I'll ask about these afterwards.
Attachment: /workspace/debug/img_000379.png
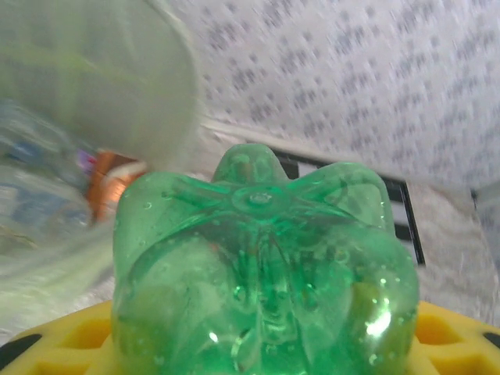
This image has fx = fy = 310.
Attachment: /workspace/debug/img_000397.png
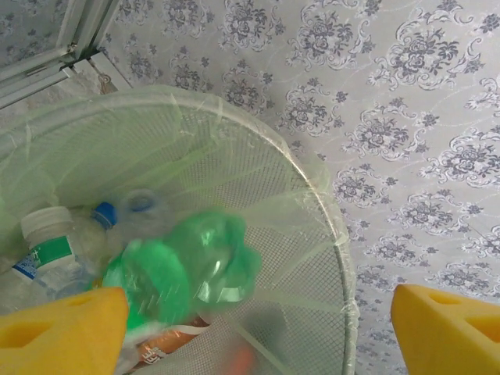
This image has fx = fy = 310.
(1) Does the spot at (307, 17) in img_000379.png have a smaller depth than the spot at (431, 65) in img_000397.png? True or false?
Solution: False.
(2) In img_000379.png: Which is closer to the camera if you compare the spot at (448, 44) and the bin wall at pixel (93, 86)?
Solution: bin wall at pixel (93, 86)
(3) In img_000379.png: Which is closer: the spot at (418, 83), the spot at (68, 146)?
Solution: spot at (68, 146)
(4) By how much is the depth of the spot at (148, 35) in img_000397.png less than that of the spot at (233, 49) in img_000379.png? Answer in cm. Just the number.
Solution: 6.5
